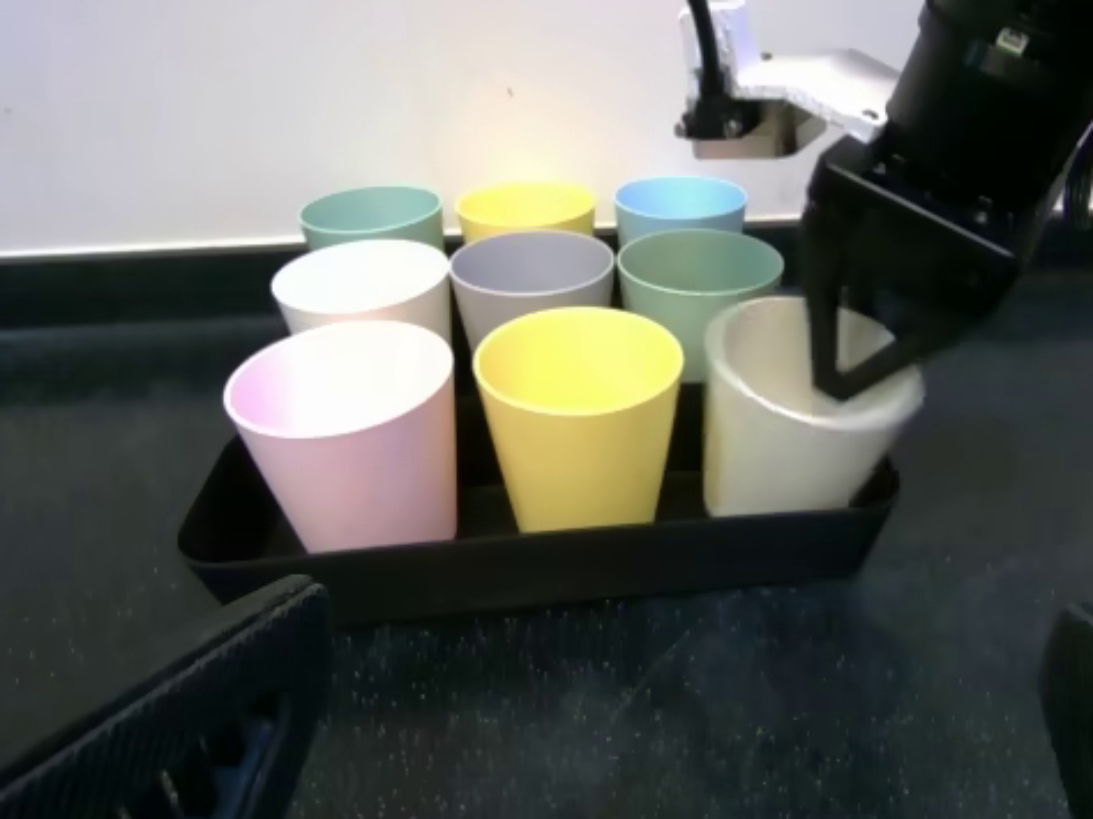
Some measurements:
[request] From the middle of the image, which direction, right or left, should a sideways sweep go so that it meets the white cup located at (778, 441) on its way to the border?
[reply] right
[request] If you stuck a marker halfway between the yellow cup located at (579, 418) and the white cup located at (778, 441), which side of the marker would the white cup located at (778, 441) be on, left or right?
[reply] right
